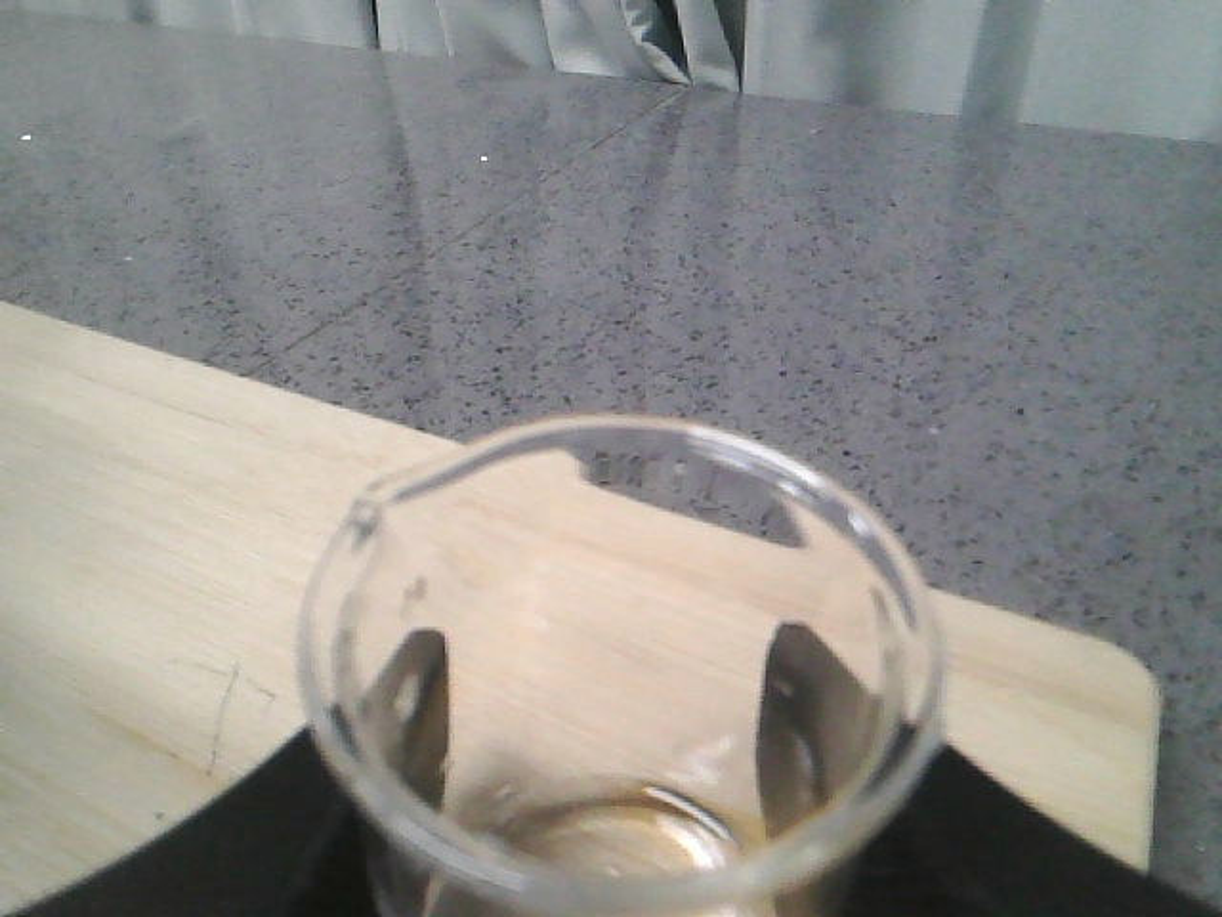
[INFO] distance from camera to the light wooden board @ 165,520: 0.18 metres
